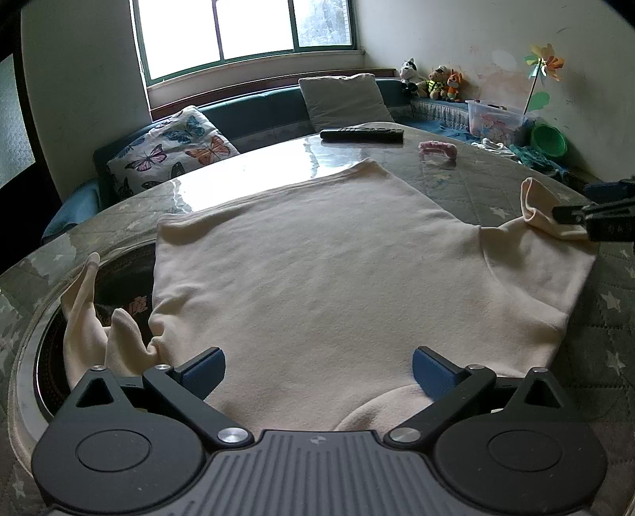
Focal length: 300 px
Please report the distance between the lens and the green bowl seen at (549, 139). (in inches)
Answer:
47.0
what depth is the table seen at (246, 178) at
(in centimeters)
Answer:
41.2
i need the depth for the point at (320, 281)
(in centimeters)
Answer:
21.5
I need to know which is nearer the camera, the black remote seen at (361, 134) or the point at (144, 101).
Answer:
black remote seen at (361, 134)
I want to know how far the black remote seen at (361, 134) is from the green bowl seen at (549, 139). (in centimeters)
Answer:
154.1
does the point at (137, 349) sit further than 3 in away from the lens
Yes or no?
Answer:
Yes
